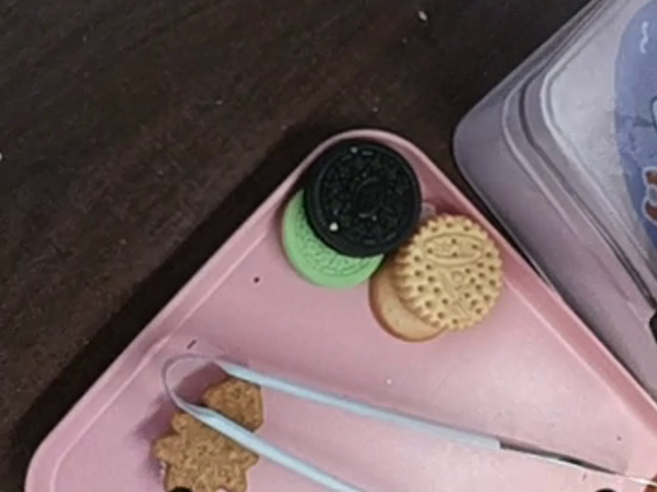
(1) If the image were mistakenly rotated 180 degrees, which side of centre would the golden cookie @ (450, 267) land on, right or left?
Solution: left
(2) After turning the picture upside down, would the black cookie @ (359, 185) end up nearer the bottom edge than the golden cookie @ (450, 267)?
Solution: yes
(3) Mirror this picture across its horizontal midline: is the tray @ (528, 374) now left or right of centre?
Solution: right
